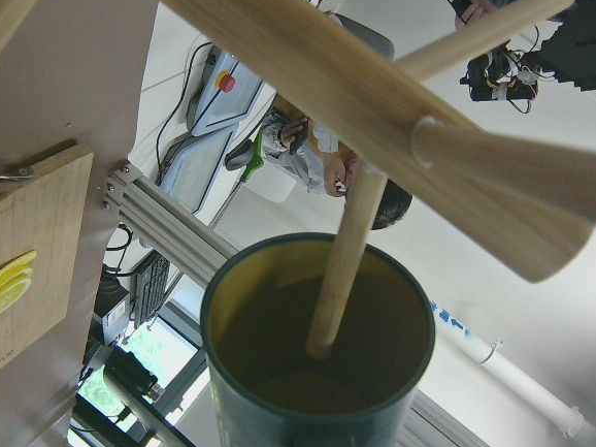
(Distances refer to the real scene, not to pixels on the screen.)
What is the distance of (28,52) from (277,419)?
0.312m

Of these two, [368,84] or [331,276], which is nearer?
[368,84]

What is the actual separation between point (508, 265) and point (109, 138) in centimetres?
44.0

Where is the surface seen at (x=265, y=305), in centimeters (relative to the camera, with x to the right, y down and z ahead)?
(-1.3, 3.3, 19.5)

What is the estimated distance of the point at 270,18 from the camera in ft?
0.418

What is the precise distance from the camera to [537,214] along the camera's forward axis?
12.0 centimetres

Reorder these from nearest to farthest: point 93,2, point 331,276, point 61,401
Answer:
point 331,276
point 93,2
point 61,401

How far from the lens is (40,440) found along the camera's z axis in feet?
3.639

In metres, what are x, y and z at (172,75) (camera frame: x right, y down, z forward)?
(-0.192, -0.226, 0.731)

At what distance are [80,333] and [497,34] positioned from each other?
2.772 feet

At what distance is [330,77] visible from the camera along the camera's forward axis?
127mm

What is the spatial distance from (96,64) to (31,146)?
0.282 ft

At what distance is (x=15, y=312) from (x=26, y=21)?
1.135 ft

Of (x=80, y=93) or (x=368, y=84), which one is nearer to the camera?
(x=368, y=84)

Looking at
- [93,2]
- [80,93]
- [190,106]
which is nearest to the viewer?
[93,2]

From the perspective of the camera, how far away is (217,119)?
912 millimetres

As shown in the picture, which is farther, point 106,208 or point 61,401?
point 61,401

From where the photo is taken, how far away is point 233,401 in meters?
0.143

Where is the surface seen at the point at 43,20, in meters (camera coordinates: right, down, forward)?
(-0.170, -0.136, 0.316)

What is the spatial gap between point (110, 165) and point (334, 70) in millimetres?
445

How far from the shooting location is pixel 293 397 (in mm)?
210

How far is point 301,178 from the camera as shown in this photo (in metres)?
1.839

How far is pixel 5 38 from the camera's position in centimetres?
12.3
